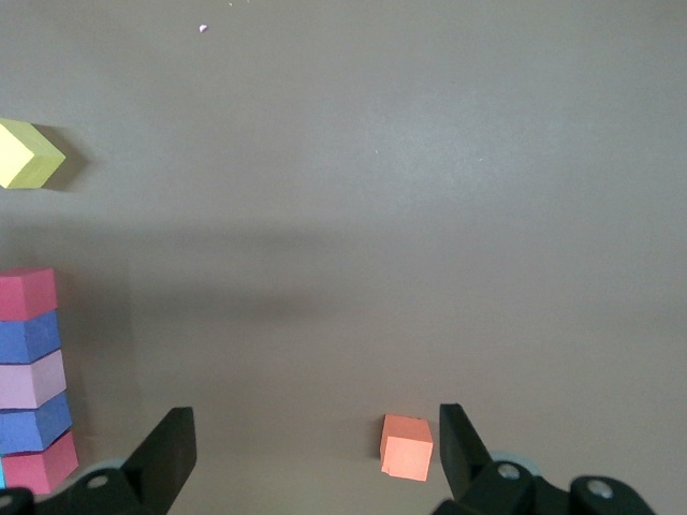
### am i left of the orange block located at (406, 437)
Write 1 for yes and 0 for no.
1

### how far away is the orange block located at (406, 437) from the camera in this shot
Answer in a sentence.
The orange block located at (406, 437) appears at a camera distance of 22.0 in.

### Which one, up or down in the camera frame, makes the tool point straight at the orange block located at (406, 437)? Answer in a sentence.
Seen from the hand camera, aiming at the orange block located at (406, 437) calls for a shift down.

